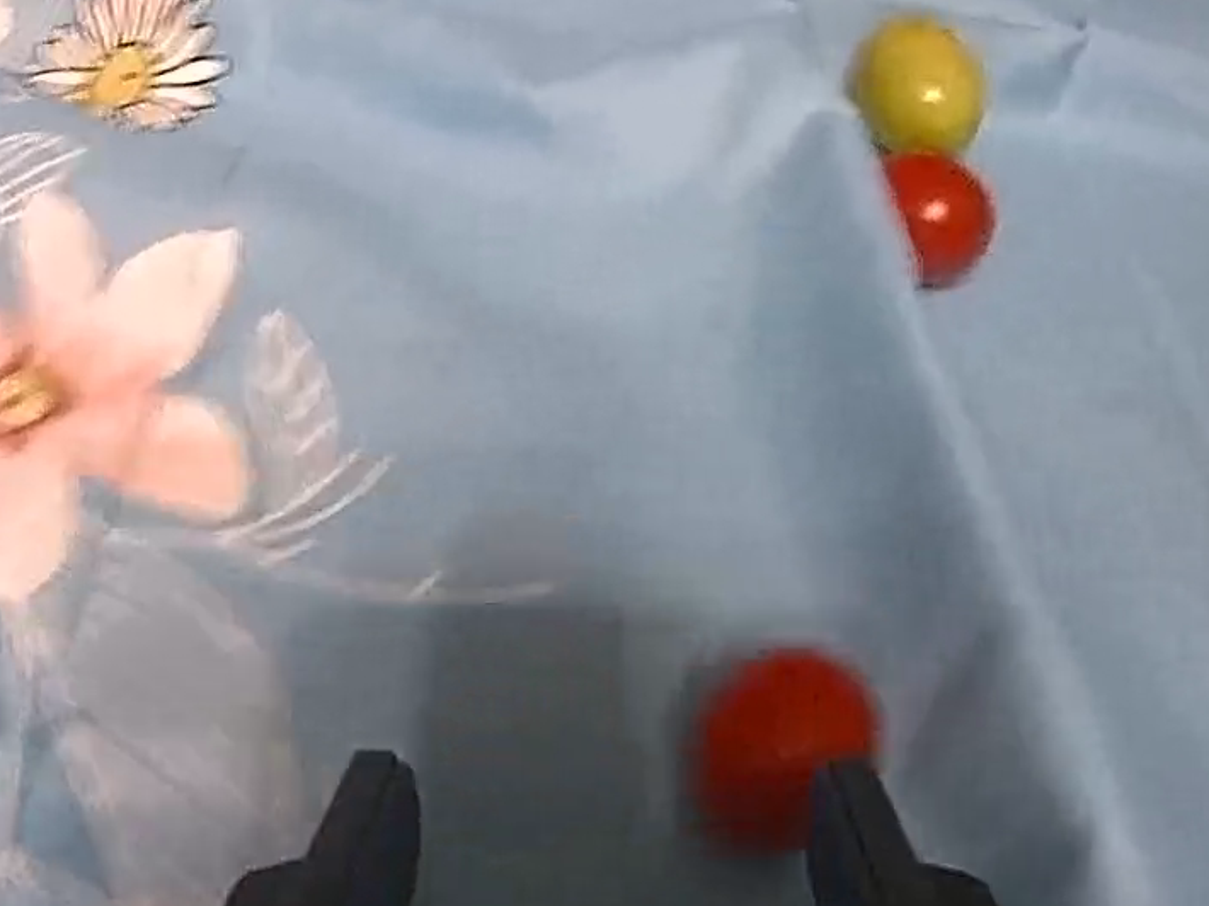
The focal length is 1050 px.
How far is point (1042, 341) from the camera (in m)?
0.23
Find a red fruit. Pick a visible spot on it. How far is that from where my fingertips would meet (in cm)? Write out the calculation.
Where the fingertips would meet: pixel (623, 792), depth ≈ 13.1 cm
Red fruit: pixel (787, 716), depth ≈ 13.7 cm
Forward = object depth - fingertip depth = 13.7 - 13.1 = 0.6 cm
Right of the fingertips ≈ 2.2 cm
Down from the fingertips ≈ -0.9 cm
Straight-line distance = √(forward² + right² + down²) = √(0.6² + 2.2² + (-0.9)²) = 2.5 cm
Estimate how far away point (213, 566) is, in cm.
15.5
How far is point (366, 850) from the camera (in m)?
0.10
